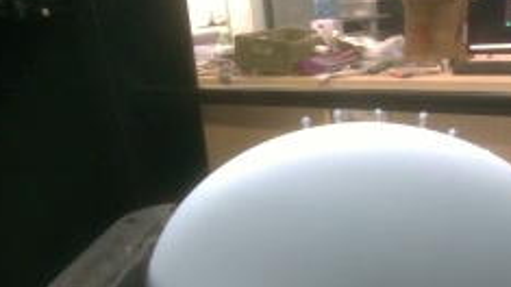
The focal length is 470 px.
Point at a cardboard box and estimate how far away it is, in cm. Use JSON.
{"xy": [433, 31], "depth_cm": 157.1}
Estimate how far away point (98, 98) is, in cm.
129.1
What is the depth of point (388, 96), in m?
1.001
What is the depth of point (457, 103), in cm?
93.6
